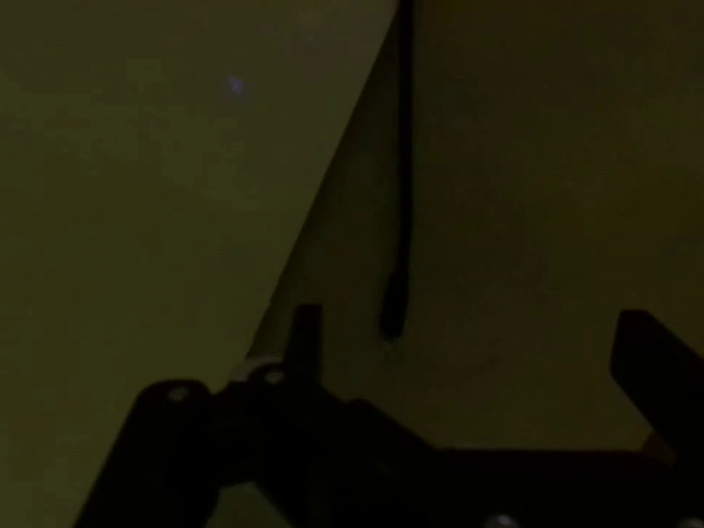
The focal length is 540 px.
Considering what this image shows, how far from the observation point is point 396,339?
7.37 inches

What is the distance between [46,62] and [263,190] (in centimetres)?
6.5

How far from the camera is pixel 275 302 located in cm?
17.8

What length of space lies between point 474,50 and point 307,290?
9.0 cm

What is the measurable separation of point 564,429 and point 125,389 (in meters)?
0.163

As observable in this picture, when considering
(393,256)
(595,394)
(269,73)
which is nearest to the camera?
(269,73)

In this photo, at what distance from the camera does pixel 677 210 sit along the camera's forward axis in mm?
179

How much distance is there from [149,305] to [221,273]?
2.5cm

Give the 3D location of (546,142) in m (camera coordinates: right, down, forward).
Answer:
(0.061, -0.038, 0.167)

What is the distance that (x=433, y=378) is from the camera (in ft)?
0.637

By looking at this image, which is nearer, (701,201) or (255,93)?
(255,93)

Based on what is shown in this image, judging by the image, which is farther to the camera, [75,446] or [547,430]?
[547,430]

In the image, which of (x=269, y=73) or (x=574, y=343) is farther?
(x=574, y=343)

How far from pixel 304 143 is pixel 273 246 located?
33mm

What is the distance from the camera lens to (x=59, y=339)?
174mm

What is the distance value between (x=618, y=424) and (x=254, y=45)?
19.2cm

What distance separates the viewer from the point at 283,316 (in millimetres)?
180

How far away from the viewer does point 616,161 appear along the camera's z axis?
17.1cm

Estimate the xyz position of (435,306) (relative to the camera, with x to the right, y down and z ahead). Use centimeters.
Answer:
(2.9, 1.5, 18.4)

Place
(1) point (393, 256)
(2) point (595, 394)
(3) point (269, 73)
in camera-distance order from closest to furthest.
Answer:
(3) point (269, 73) → (1) point (393, 256) → (2) point (595, 394)

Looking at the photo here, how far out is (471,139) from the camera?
16.5 centimetres

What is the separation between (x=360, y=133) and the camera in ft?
0.530

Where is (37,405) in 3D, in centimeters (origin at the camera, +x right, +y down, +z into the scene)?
(-10.3, 4.7, 18.1)
